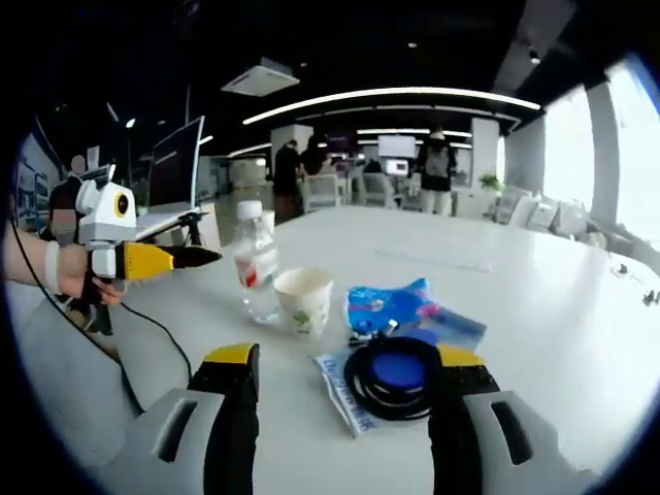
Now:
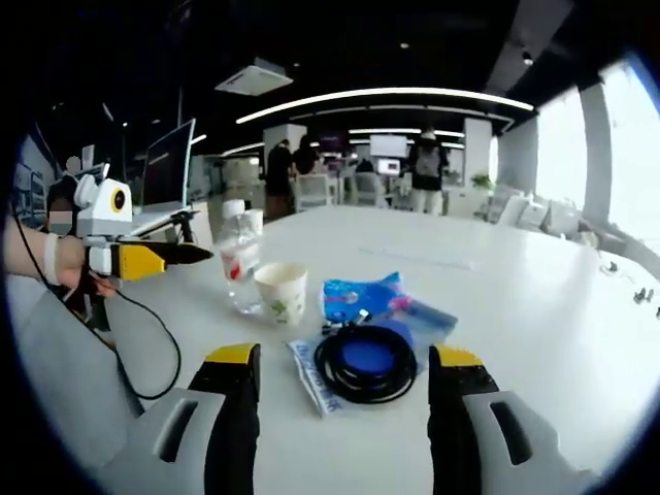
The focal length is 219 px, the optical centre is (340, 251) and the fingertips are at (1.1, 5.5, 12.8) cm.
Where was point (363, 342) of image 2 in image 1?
[393, 354]
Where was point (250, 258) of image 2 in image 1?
[267, 264]
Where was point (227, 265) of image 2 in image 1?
[242, 271]
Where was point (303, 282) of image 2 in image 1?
[328, 290]
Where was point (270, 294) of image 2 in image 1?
[292, 303]
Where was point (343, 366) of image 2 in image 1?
[374, 381]
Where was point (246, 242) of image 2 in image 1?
[264, 247]
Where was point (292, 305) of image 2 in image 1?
[316, 315]
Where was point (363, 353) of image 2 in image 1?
[393, 365]
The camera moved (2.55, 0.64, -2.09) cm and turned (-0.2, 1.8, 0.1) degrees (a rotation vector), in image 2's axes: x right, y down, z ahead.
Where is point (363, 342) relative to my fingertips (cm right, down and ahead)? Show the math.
Match in image 1: (393, 354)
Lens distortion: too large to triangulate
Depth ≈ 25.0 cm
Right of the camera ≈ 2.8 cm
Down from the camera ≈ 11.1 cm
From the fingertips = (right, down, depth) - fingertips = (2.8, 11.1, 25.0) - (1.1, 5.5, 12.8) = (1.7, 5.6, 12.2) cm
Is that point where the fingertips would close? no
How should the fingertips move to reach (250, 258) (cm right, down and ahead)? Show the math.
Match in image 1: (267, 264)
Lens distortion: small
With the camera's turn undone = (267, 264) rotated by (0.2, -1.8, -0.1) degrees = (259, 264)
Shift in x = 259 - 250 = 9 px, too small to triangulate
Depth ≈ 30.1 cm
Right of the camera ≈ -13.2 cm
Down from the camera ≈ 1.0 cm
From the fingertips = (right, down, depth) - fingertips = (-13.2, 1.0, 30.1) - (1.1, 5.5, 12.8) = (-14.3, -4.5, 17.3) cm
Is that point where the fingertips would close? no
